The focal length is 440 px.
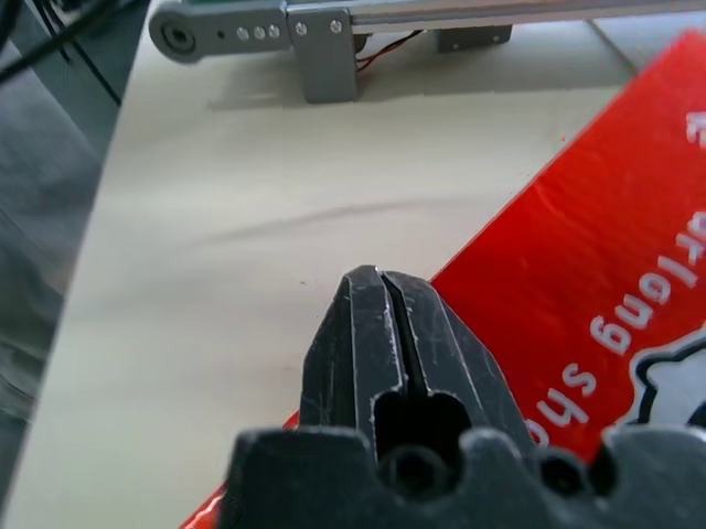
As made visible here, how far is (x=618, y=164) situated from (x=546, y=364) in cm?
5.5

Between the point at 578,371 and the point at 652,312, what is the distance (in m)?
0.024

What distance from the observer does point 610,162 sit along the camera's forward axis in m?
0.112

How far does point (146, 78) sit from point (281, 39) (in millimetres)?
118

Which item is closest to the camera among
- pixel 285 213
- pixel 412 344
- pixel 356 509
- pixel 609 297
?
pixel 356 509

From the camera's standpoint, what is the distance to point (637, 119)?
0.114m

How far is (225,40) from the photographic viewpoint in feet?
0.782

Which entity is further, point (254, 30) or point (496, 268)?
point (254, 30)

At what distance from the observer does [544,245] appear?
10.8 cm

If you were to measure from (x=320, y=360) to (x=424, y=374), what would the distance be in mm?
16

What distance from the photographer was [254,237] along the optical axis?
217 mm

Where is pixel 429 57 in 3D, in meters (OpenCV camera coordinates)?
(0.055, -0.137, 0.288)

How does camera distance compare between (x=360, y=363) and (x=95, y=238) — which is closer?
(x=360, y=363)

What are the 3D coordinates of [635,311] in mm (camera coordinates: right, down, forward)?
(69, 11, 103)

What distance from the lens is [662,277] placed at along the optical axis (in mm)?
108

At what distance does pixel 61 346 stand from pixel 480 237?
0.619ft

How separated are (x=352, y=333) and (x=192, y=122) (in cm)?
24.8

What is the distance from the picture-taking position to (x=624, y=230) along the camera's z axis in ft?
0.353

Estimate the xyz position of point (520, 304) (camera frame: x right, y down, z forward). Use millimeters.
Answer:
(42, 10, 106)

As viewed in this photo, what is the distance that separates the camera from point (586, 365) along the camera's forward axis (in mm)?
101

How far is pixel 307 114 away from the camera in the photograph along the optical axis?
26.8 cm

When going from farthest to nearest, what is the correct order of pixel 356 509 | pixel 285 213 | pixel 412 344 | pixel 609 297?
pixel 285 213 > pixel 609 297 > pixel 412 344 > pixel 356 509

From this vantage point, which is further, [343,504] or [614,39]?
[614,39]
